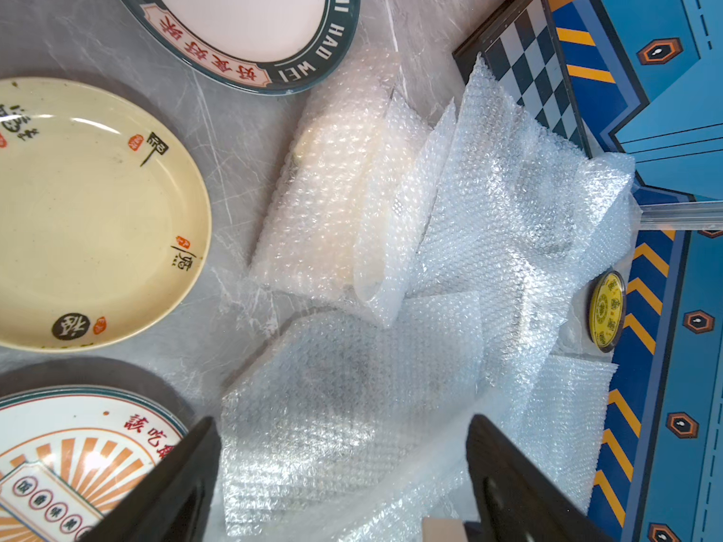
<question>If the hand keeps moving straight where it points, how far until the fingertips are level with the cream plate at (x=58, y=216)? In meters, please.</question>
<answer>0.124 m.</answer>
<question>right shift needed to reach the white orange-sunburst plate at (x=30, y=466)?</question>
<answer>No.</answer>
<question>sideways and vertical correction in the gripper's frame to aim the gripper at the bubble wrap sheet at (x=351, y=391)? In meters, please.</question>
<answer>0.006 m right, 0.175 m down.</answer>
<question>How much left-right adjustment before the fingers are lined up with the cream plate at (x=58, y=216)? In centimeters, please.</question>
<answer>17.9 cm left.</answer>
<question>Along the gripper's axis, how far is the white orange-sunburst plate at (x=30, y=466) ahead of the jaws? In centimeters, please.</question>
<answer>5.6 cm.</answer>
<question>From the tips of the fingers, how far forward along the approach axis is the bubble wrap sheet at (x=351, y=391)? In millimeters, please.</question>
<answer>167 mm.</answer>
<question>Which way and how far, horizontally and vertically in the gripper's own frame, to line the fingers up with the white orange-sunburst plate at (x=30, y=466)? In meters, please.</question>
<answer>0.195 m left, 0.110 m down.</answer>
